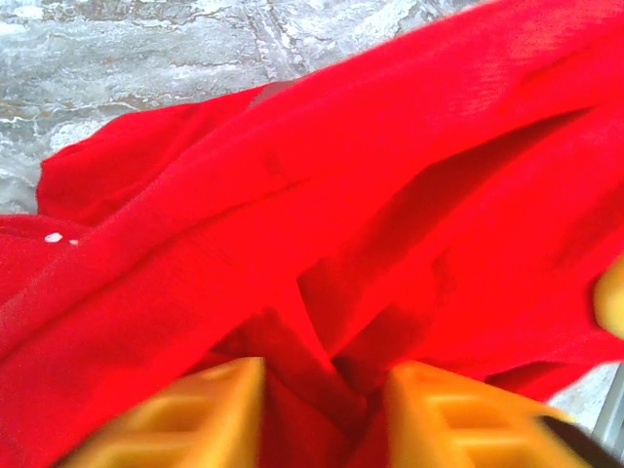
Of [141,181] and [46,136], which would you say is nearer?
[141,181]

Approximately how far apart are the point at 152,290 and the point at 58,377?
0.02m

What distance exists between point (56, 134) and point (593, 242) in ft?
0.96

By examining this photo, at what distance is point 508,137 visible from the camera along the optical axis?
7.4 centimetres

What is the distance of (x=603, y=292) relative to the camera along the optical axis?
6.5 centimetres

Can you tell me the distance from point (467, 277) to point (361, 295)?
0.02 metres

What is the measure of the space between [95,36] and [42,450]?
1.057 feet

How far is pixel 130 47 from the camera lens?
0.29 m

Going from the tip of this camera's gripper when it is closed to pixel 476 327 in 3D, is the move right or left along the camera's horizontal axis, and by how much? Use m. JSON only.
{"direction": "right", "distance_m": 0.031}

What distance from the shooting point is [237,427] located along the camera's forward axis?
0.07 meters

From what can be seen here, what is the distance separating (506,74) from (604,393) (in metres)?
0.34

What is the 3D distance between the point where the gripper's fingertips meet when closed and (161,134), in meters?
0.20

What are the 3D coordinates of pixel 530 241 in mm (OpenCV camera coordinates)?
(43, 1, 77)

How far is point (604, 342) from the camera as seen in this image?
0.237 ft

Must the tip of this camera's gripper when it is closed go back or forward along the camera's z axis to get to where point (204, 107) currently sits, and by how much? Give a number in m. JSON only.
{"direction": "forward", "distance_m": 0.162}

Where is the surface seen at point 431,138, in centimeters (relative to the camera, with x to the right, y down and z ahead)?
(2.0, -1.6, 6.5)

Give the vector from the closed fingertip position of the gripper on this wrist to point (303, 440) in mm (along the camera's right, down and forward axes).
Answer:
(-5, 16, 1)

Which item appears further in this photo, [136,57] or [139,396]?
[136,57]

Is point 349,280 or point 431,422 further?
point 349,280

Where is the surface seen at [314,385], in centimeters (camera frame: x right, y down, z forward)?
(-0.1, 3.6, 9.2)

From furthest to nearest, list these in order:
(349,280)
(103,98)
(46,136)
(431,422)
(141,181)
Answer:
(103,98) → (46,136) → (141,181) → (349,280) → (431,422)

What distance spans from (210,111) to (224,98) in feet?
0.06

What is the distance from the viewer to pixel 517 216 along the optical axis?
3.01 inches

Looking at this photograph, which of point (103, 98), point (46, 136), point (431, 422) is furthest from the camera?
point (103, 98)

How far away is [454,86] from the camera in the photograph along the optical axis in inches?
2.47

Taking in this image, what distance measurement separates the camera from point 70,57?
0.900 ft

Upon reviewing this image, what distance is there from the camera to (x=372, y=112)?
65 millimetres
